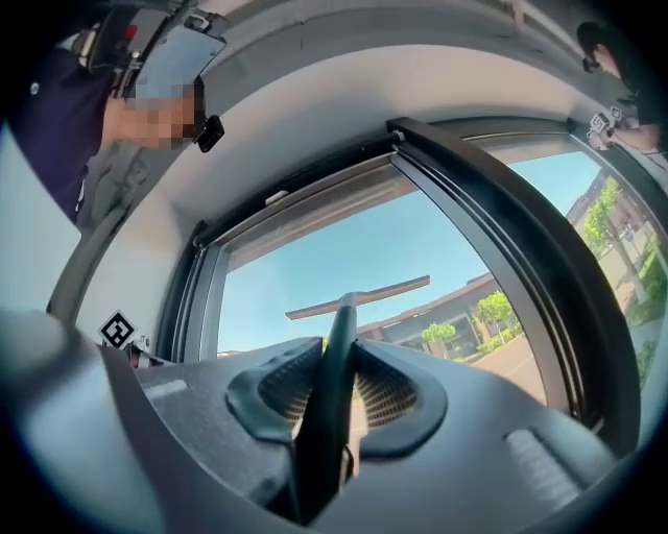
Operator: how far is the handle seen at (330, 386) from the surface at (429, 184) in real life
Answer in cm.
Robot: 40.3
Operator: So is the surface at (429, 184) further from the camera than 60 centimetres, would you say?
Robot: no
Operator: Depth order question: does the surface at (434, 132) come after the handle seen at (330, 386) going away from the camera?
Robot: yes
